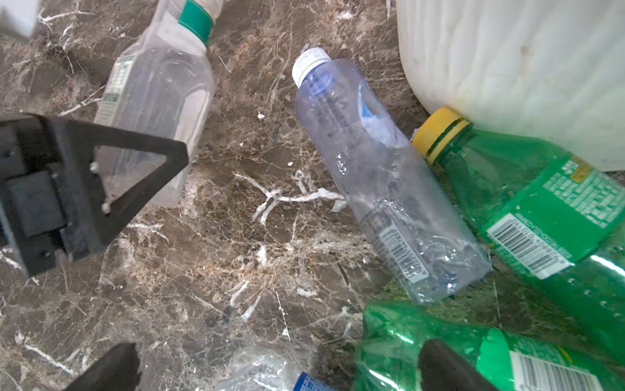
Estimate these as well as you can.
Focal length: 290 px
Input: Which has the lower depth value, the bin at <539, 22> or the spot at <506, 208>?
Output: the bin at <539, 22>
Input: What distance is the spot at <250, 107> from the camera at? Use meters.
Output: 0.279 m
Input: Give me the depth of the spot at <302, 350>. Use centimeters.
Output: 22.0 cm
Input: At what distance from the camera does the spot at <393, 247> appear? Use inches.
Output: 6.8 in
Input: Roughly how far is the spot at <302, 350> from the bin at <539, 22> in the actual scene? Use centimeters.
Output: 21.5 cm
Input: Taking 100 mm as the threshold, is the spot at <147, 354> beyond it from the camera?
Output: yep
